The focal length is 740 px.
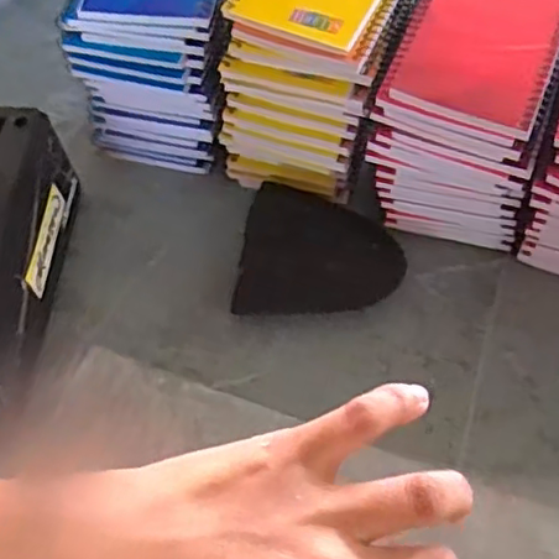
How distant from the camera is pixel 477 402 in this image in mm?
455

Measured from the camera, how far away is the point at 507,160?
0.410 meters

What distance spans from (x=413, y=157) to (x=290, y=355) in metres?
0.150

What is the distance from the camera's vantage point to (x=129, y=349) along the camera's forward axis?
49.0 centimetres

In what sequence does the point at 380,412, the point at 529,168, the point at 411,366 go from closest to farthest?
the point at 380,412
the point at 529,168
the point at 411,366

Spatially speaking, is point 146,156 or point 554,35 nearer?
point 554,35

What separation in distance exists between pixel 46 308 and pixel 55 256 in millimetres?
39

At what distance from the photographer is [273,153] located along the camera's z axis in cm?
50.5

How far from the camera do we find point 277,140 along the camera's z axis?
0.493 m

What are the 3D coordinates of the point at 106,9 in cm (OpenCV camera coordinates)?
(-10.6, -16.7, 45.4)

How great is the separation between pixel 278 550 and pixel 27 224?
314mm

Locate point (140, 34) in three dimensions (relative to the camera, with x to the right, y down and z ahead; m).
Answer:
(-0.087, -0.154, 0.460)

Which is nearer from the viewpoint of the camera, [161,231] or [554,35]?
[554,35]

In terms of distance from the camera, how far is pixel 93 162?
21.91 inches

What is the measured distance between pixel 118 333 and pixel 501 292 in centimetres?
25.7

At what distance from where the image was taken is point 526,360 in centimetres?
46.8

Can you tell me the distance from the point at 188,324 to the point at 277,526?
28.1cm

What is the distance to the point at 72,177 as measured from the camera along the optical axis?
528 mm

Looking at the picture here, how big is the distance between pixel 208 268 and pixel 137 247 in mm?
55

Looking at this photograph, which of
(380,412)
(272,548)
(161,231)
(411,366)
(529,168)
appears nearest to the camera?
(272,548)

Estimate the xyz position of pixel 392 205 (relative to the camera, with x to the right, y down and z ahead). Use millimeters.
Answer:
(76, -49, 487)

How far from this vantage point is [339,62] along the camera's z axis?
420 mm

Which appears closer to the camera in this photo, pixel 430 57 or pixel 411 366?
pixel 430 57
